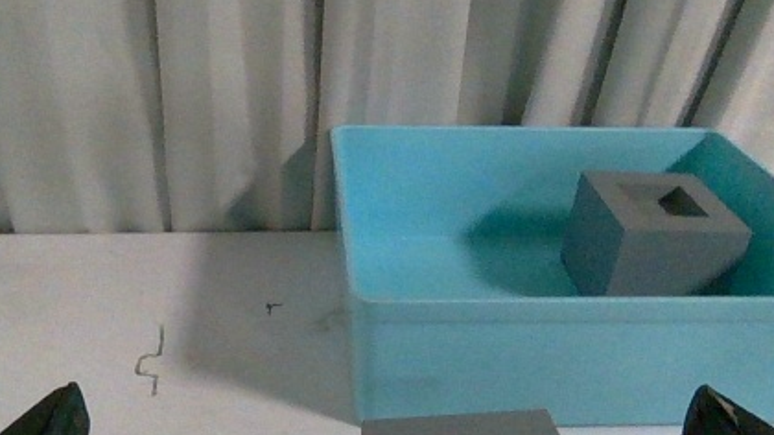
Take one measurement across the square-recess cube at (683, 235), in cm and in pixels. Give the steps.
True size ≈ 12.8 cm
Edge pixels: (567, 231), (749, 238)
Size in pixels = √((749 − 567)² + (238 − 231)²) = 182 px
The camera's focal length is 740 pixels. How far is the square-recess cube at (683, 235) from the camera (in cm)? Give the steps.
Distance from the camera = focal length × true size / size in pixels = 740 × 12.8 / 182 = 52.0 cm
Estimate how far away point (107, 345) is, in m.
0.510
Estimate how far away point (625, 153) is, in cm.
60.1
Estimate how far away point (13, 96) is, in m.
0.554
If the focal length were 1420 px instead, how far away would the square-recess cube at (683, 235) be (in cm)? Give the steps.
Distance from the camera = focal length × true size / size in pixels = 1420 × 12.8 / 182 = 99.9 cm
